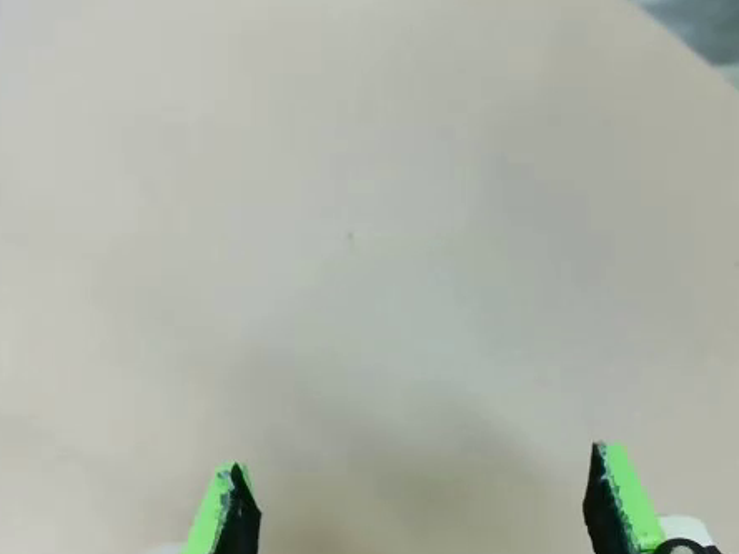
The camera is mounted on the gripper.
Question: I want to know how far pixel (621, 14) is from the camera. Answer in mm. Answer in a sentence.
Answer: In camera coordinates, pixel (621, 14) has a depth of 289 mm.

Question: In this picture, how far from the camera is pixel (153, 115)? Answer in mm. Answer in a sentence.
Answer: From where the picture was taken, pixel (153, 115) is about 257 mm away.

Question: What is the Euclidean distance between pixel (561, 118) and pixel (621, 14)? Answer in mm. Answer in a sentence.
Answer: The distance from pixel (561, 118) to pixel (621, 14) is 83 mm.

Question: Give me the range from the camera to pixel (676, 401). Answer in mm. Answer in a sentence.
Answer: The distance between the lens and pixel (676, 401) is 253 mm.

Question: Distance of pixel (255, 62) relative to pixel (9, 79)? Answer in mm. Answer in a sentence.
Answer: In the real scene, pixel (9, 79) and pixel (255, 62) are separated by 127 mm, point to point.

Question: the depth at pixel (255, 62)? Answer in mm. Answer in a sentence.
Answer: Pixel (255, 62) appears at a camera distance of 265 mm.

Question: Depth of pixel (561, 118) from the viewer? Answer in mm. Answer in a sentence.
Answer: The photo places pixel (561, 118) at a depth of 272 mm.

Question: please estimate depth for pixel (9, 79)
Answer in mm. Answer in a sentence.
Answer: From the lens, pixel (9, 79) is about 256 mm away.

